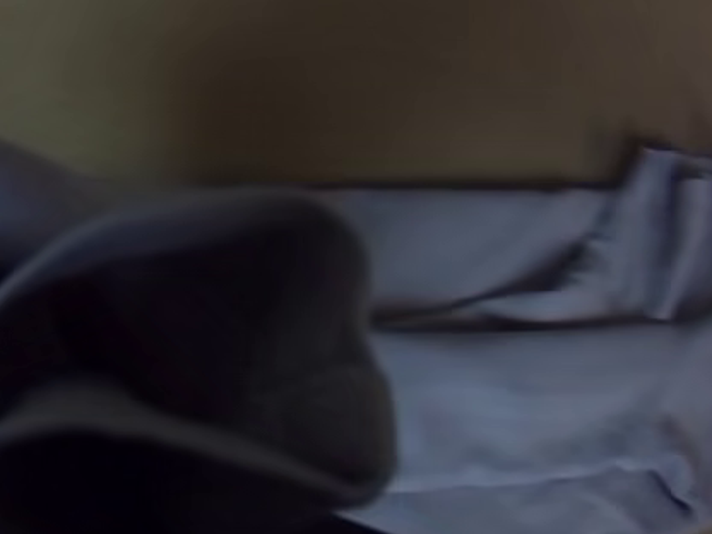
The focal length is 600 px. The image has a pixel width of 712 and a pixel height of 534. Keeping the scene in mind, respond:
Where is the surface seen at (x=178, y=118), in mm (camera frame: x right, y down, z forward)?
(-65, -58, 217)

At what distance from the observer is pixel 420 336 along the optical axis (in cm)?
23.0

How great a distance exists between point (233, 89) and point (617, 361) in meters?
0.207

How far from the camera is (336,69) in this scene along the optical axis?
0.800 feet

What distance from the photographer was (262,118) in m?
0.228

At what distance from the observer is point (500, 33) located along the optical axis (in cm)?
28.2

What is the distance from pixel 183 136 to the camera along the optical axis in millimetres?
216

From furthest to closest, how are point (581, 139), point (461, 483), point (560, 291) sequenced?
point (581, 139) → point (560, 291) → point (461, 483)

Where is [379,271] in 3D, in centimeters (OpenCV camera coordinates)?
(0.9, 0.2, 23.1)

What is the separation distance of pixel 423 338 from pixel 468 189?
6.9cm

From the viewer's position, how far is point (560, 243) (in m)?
0.263

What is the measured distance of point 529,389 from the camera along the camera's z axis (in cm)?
23.9

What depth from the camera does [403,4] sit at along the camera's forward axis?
0.865 ft

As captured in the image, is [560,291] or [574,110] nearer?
[560,291]

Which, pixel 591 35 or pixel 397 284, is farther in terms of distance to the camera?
pixel 591 35

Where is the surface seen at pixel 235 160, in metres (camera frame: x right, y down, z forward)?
(-0.045, -0.041, 0.222)

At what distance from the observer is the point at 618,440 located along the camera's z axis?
0.844ft

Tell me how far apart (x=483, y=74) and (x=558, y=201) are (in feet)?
0.220

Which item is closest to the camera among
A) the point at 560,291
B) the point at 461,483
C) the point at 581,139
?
the point at 461,483

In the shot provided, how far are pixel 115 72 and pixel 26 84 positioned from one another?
3.6 centimetres

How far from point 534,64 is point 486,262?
0.380 ft

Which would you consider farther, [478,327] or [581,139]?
[581,139]

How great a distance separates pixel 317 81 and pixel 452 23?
0.278ft
